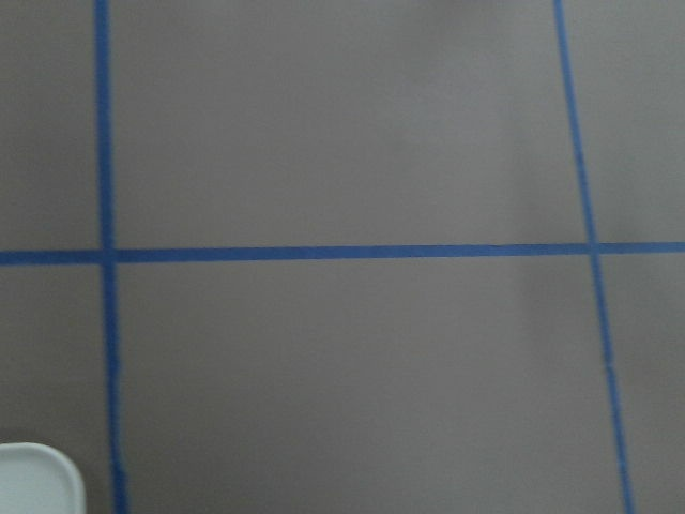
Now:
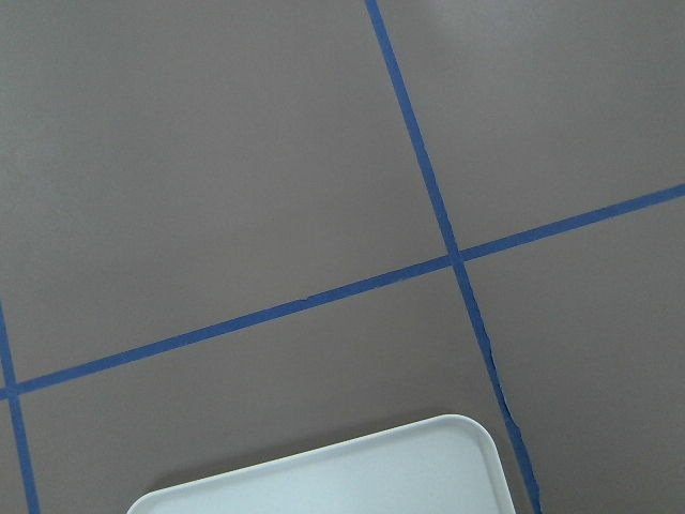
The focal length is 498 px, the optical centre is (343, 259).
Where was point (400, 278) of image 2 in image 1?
[27, 265]
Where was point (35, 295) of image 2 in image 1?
out of view
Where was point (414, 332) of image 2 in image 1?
[24, 335]
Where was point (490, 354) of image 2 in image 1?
[115, 380]
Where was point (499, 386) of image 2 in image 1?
[114, 419]
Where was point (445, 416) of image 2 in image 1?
[31, 444]
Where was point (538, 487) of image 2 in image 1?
out of view
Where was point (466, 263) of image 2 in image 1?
[117, 266]
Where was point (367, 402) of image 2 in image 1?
out of view
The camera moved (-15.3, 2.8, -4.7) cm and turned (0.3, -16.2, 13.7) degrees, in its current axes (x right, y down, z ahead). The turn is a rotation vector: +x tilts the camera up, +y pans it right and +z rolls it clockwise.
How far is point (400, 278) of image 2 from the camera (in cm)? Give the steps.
Match in image 1: (27, 265)
Lens distortion: small
With the camera's turn undone = (27, 265) rotated by (-0.3, 16.2, -13.7) degrees = (206, 317)
Disparity in x = 206 − 400 = -194 px
Pixels from centre = 206 − 343 = -137 px
Depth = (focal length × move right − pixels from centre × move ahead) ÷ disparity = (498 × (-15.3) − (-137) × (-4.7)) ÷ (-194) = (-7619.4 − 643.9) ÷ (-194) = -8263.3 ÷ (-194) = 42.6 cm
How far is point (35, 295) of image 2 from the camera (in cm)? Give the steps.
Match in image 1: out of view, so can't triangulate
Depth ≈ 44.4 cm
